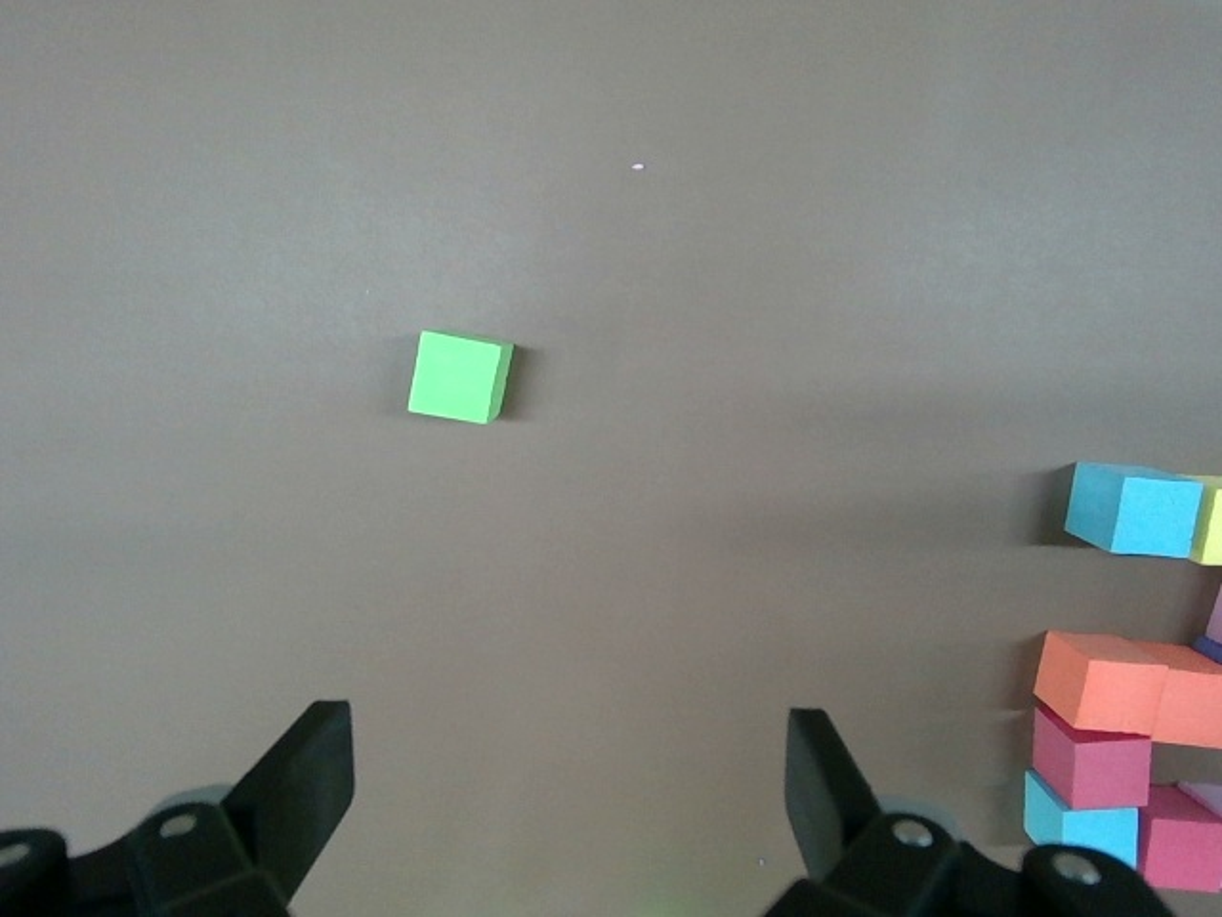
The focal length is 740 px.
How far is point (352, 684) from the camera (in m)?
0.647
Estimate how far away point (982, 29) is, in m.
0.546
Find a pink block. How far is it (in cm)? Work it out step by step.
Pixel: (1093, 768)
Edges: (1075, 806), (1099, 732)
Size in the image = sqrt((1099 - 1075)**2 + (806 - 732)**2) = 78 px
True size ~ 6.4 cm
Depth = focal length * true size / size in the image = 740 * 6.4 / 78 = 60.7 cm
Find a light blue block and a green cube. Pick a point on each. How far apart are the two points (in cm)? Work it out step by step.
Light blue block: pixel (1127, 507), depth ~ 54.8 cm
Green cube: pixel (461, 373), depth ~ 53.9 cm
Offset across the image ~ 50.5 cm
Depth offset = 54.8 - 53.9 = 0.9 cm
Straight-line distance = sqrt(offset across the image**2 + depth offset**2) = sqrt(50.5**2 + 0.9**2) = 50.5 cm
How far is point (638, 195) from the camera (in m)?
0.571
